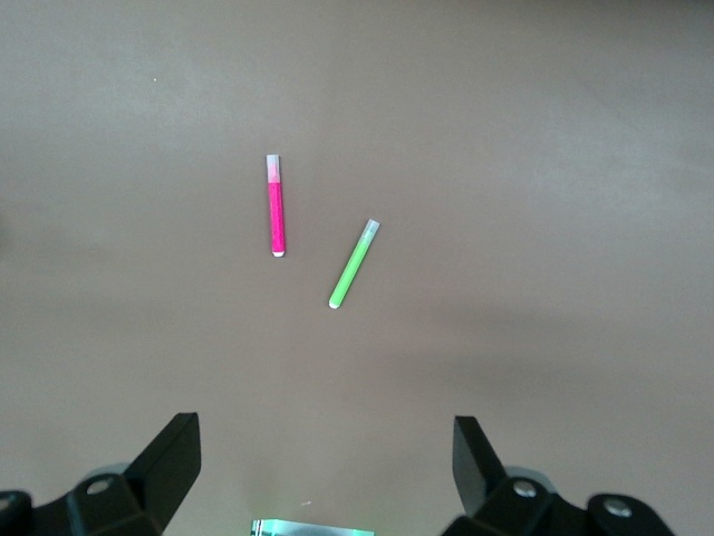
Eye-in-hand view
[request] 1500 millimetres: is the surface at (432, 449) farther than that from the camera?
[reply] no
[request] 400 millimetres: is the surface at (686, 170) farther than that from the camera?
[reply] yes
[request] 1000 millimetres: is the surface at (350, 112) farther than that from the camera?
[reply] no
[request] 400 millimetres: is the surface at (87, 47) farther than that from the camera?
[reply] yes
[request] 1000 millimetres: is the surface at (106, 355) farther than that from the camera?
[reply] no
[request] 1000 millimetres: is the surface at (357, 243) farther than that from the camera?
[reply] no
